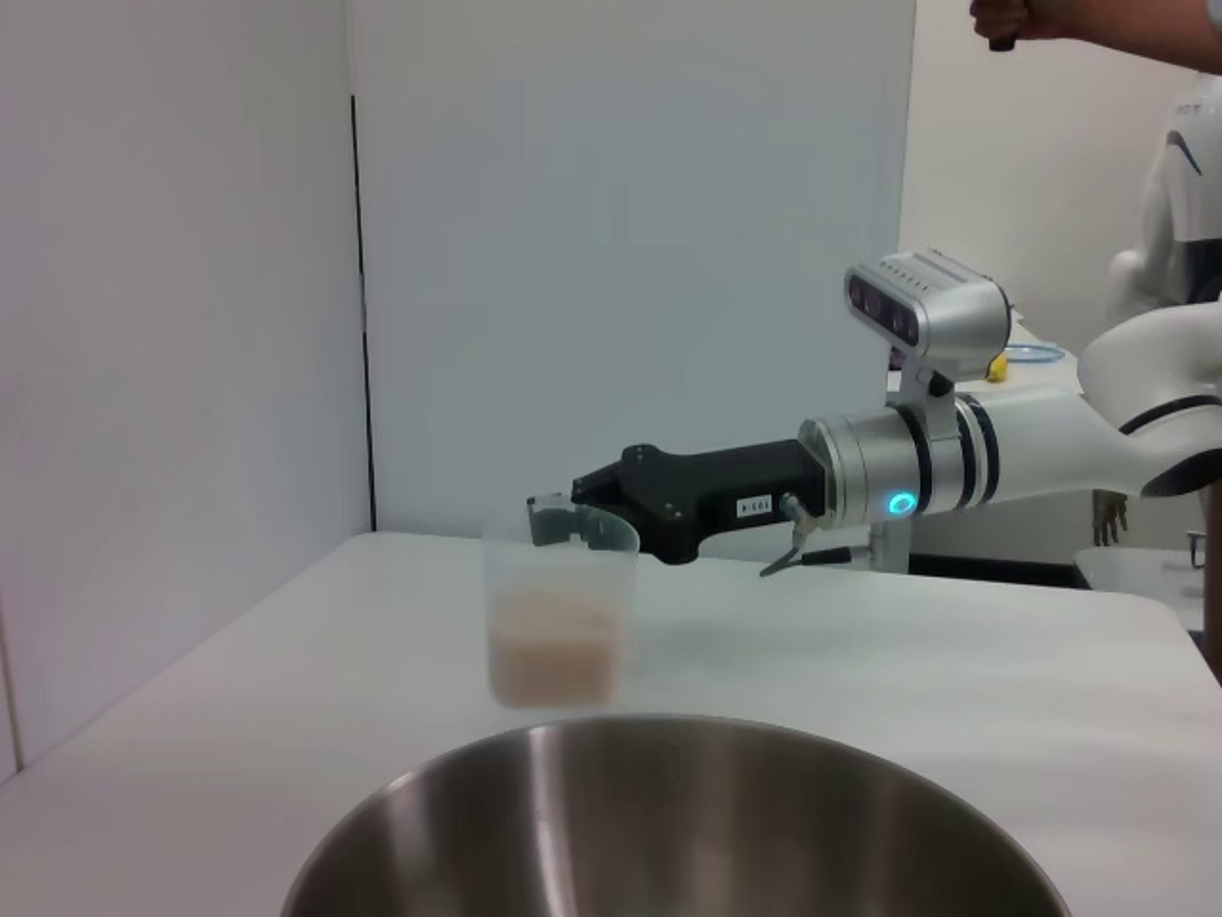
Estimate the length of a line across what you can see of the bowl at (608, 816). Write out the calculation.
Real span ≈ 18.9 cm
Edge pixels: (348, 816), (982, 816)
Span in pixels = 982 - 348 = 634 px
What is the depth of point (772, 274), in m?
0.808
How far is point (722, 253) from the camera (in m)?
0.813
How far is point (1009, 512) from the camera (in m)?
2.618
